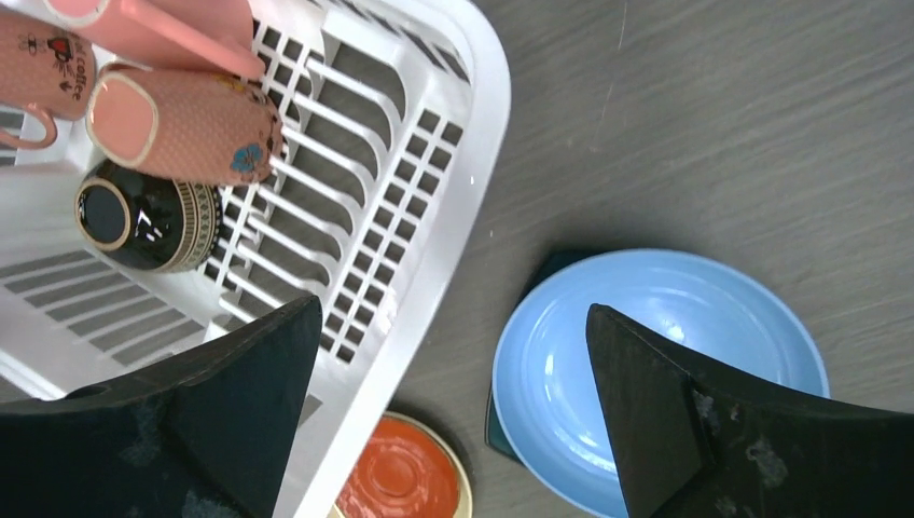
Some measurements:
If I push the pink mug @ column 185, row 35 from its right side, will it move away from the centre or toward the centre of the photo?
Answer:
away from the centre
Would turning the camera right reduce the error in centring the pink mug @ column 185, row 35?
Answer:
no
